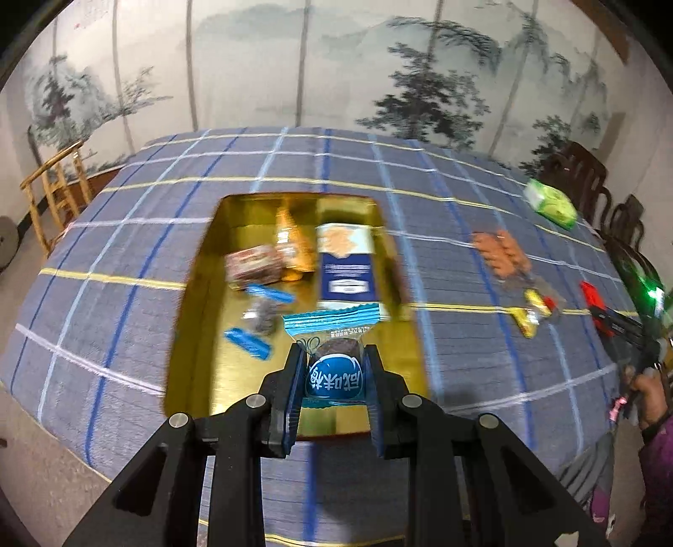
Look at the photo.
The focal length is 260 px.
Can you tell me which is farther away, point 125,292 or point 308,317? Answer: point 125,292
Point 549,229 is how far from the camera? Answer: 16.3 inches
Range to point 520,111? Answer: 32.3 inches
Relative to the camera, is point 505,278 farther off than point 145,154? Answer: no
Where along the depth axis is point 385,399, counting from the camera? Answer: 3.0 inches
